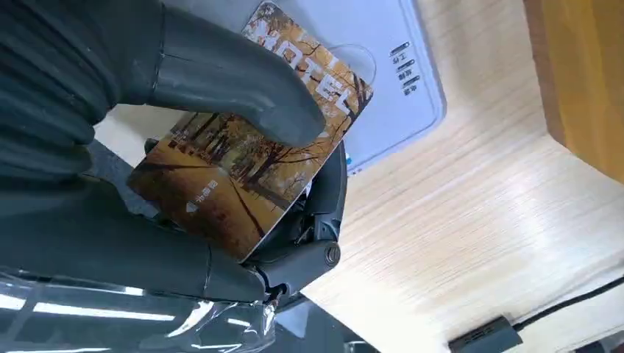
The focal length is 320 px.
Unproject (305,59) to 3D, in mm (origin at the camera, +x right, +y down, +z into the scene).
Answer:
(-3, -46, 123)

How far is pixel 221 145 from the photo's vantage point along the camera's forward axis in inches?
4.65

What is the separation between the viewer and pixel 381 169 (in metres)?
0.211

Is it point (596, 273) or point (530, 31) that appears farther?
point (596, 273)

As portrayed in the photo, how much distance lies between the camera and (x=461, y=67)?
17.9 centimetres

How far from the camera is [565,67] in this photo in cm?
15.9

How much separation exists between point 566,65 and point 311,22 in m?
0.132

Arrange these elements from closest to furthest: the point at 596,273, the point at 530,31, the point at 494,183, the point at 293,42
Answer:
1. the point at 293,42
2. the point at 530,31
3. the point at 494,183
4. the point at 596,273

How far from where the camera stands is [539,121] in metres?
0.210

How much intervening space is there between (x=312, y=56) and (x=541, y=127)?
18.0 cm

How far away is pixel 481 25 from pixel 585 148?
0.093 metres

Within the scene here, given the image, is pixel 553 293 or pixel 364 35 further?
pixel 553 293

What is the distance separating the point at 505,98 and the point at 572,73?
40mm

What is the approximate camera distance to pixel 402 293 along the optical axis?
11.94 inches

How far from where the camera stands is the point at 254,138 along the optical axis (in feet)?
0.391

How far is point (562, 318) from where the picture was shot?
15.51 inches

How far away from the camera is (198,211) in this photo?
4.42 inches

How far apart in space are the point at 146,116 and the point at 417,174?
0.169 m

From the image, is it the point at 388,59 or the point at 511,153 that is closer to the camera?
the point at 388,59

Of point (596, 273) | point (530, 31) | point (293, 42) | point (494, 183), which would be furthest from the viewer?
point (596, 273)

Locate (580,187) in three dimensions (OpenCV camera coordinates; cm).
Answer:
(21.8, 0.7, 25.6)

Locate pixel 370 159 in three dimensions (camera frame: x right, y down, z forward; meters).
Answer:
(0.030, -0.010, 0.165)

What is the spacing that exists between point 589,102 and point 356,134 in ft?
0.385
